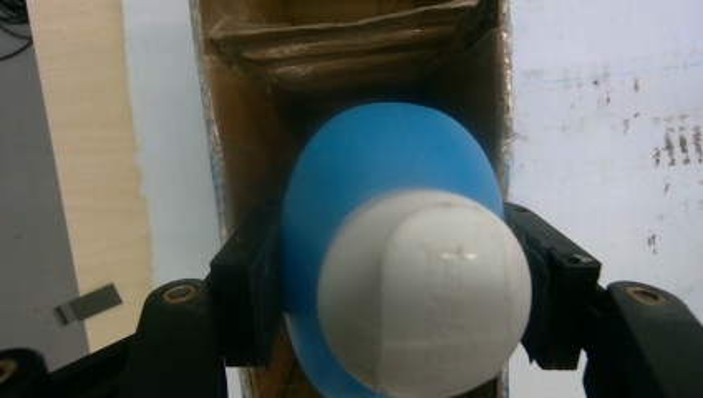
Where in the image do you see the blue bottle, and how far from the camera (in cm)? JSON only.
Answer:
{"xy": [390, 206], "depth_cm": 6.5}

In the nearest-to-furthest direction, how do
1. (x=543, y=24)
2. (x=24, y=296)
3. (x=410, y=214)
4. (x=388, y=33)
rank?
1. (x=410, y=214)
2. (x=388, y=33)
3. (x=543, y=24)
4. (x=24, y=296)

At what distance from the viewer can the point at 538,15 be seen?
10.92 inches

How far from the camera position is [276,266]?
3.31 inches

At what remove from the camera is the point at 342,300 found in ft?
0.202

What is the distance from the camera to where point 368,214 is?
65 millimetres

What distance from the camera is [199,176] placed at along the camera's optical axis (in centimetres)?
29.8

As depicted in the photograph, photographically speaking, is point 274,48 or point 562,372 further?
point 562,372

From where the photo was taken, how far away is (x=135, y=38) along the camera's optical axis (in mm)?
289

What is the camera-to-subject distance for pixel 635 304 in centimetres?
6.6

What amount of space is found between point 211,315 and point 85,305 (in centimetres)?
34.8

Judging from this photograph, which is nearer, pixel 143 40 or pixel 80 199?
pixel 143 40

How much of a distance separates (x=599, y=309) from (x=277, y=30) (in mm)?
123

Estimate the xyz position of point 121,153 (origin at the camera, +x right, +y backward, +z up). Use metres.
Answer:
(-0.198, -0.307, 0.040)

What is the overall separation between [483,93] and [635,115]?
235 mm

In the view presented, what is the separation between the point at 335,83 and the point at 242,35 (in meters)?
0.086

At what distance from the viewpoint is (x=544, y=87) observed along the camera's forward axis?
282mm

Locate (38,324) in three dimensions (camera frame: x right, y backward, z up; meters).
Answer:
(-0.902, -1.030, -0.359)
